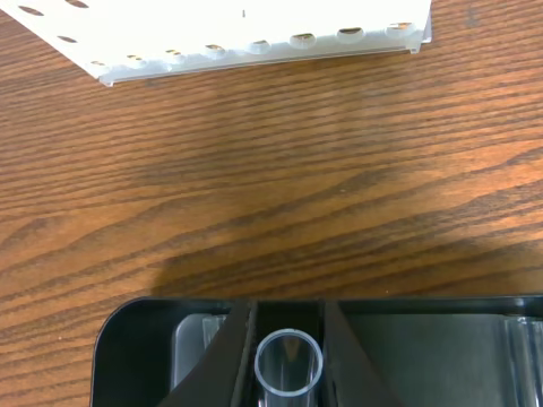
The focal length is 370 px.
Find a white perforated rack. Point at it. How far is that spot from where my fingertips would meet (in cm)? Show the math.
Where the fingertips would meet: at (288, 320), depth ≈ 9.9 cm
White perforated rack: at (129, 40), depth ≈ 18.4 cm
Forward = object depth − fingertip depth = 18.4 − 9.9 = 8.5 cm
Right of the fingertips ≈ -7.9 cm
Down from the fingertips ≈ -11.4 cm
Total distance = √(forward² + right² + down²) = √(8.5² + (-7.9)² + (-11.4)²) = 16.3 cm
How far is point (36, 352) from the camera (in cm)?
19.6
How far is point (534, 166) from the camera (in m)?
0.166
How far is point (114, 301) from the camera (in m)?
0.193
